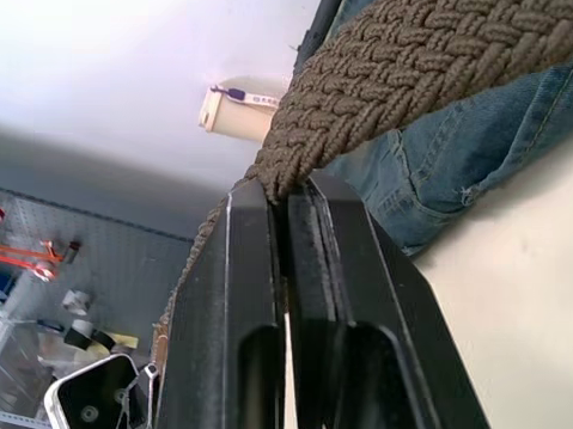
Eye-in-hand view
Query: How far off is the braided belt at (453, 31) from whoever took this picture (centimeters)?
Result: Around 7.6 centimeters.
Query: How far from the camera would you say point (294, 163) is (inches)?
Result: Around 3.2 inches.
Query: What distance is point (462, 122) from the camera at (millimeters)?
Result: Around 263 millimeters.
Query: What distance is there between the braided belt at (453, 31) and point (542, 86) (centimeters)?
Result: Around 16.9 centimeters.
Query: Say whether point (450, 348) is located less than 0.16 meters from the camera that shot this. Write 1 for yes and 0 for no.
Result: 1
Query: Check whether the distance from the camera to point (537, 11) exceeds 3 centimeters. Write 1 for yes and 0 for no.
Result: 1
